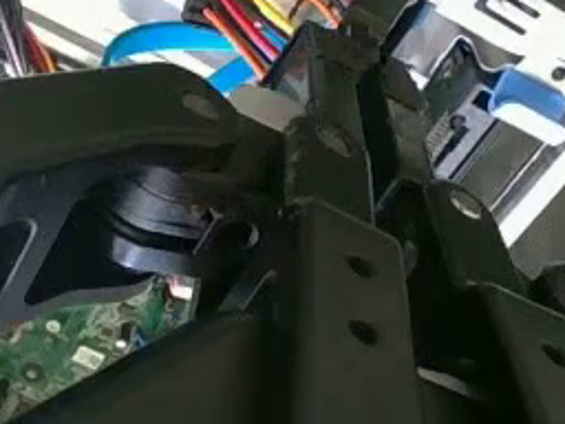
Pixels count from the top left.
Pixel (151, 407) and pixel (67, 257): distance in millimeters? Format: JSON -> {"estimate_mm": 43}
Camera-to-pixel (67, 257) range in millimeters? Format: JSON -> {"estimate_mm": 117}
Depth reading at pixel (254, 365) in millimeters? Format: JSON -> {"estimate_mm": 88}
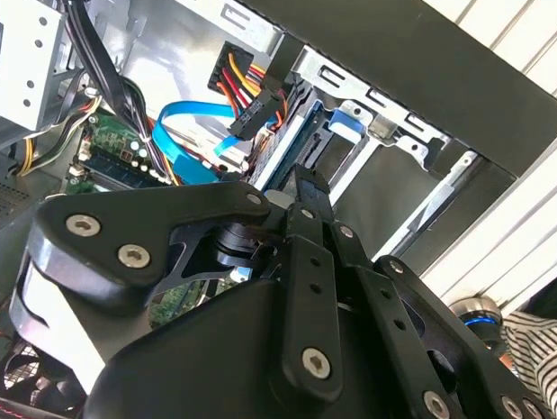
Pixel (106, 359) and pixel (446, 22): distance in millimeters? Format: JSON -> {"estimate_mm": 160}
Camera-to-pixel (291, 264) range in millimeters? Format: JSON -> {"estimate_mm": 90}
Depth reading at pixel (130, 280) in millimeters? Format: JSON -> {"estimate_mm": 70}
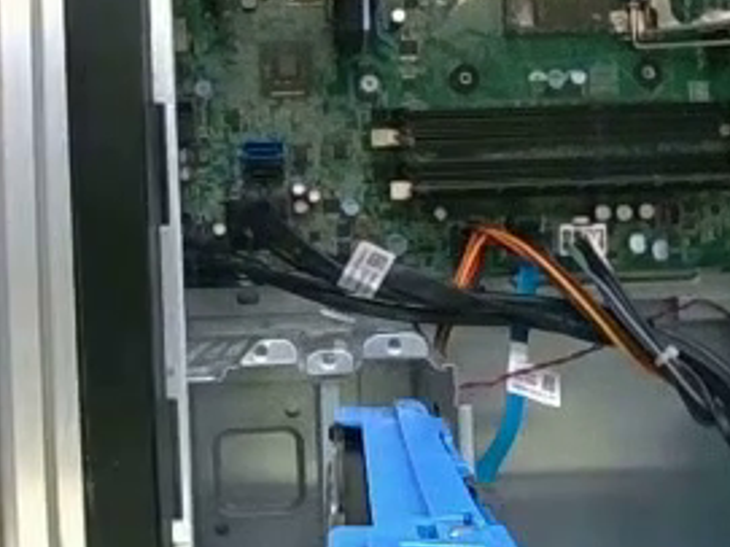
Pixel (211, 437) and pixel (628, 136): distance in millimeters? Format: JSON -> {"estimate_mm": 209}
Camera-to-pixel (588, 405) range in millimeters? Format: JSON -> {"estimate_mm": 455}
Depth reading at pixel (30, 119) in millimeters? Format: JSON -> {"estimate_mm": 440}
